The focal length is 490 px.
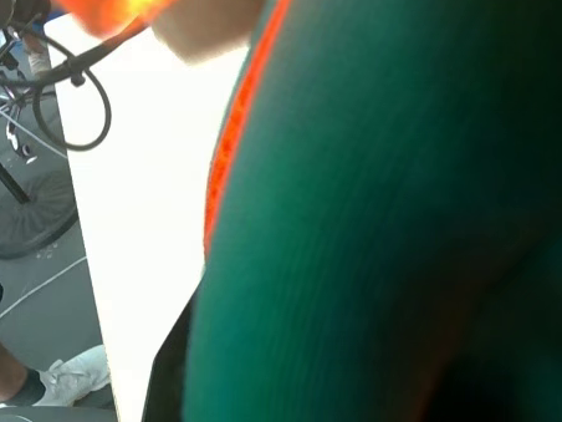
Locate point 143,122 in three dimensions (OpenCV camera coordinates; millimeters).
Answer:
(-120, -77, 418)

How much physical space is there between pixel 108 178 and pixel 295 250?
0.349 meters

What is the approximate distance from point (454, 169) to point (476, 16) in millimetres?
15

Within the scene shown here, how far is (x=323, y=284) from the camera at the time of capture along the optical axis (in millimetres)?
57

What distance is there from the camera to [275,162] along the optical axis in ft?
0.185

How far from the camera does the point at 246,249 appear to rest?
5.9 cm

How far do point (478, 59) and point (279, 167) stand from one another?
0.076 ft

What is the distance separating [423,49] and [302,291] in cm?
2.9

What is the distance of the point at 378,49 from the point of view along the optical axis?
0.052m

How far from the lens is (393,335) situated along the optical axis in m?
0.059

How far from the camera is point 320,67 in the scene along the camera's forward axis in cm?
5.4

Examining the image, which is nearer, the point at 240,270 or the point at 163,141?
the point at 240,270

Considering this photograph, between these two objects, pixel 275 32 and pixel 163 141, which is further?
pixel 163 141

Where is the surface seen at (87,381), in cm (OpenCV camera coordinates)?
(-41.0, 36.1, 100.9)

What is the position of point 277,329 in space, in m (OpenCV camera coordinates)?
(0.000, 0.014, 0.058)

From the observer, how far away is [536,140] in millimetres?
53

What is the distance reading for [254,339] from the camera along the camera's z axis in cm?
5.9

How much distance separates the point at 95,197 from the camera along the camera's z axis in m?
0.363

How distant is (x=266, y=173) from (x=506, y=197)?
2.7cm
